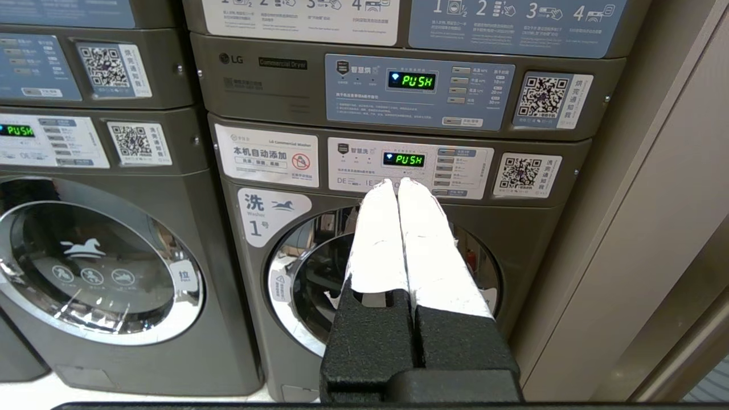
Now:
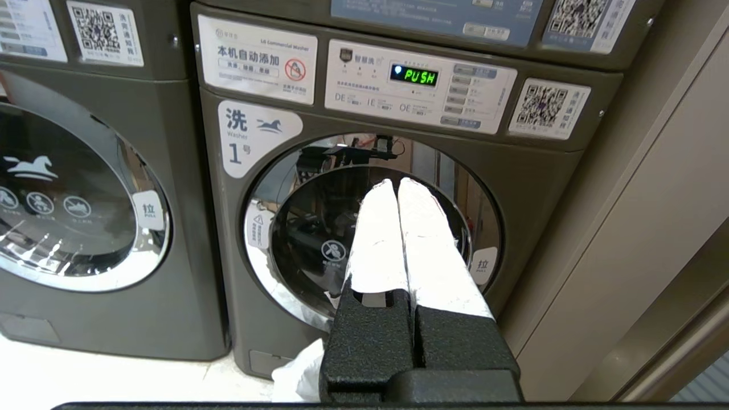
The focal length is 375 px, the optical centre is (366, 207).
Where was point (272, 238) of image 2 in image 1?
[294, 294]
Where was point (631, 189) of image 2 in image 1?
[612, 234]
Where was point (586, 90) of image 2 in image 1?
[558, 158]
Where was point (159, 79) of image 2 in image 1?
[185, 172]
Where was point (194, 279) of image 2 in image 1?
[227, 328]
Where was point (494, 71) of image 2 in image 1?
[474, 151]
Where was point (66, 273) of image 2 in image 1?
[120, 330]
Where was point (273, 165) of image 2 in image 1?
[288, 236]
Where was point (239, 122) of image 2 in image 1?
[256, 204]
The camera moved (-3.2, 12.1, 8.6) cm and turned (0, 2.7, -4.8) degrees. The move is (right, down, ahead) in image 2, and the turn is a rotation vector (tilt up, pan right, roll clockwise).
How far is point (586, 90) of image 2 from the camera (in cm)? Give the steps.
In image 1: (558, 158)
Lens distortion: small
Without the rotation = (558, 158) rotated by (0, -2.7, 4.8) degrees = (540, 174)
Disparity in y = 174 − 90 = 84 px
Pixels from centre = 174 − 207 = -33 px
Depth = (focal length × move down − pixels from centre × move ahead) / disparity = (375 × 12.1 − (-33) × 8.6) / 84 = (4537.5 − (-283.8)) / 84 = 4821.3 / 84 = 57.4 cm
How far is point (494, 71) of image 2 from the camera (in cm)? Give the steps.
In image 1: (474, 151)
Lens distortion: small
Without the rotation = (474, 151) rotated by (0, -2.7, 4.8) degrees = (459, 160)
Disparity in y = 160 − 71 = 89 px
Pixels from centre = 160 − 207 = -47 px
Depth = (focal length × move down − pixels from centre × move ahead) / disparity = (375 × 12.1 − (-47) × 8.6) / 89 = (4537.5 − (-404.2)) / 89 = 4941.7 / 89 = 55.5 cm
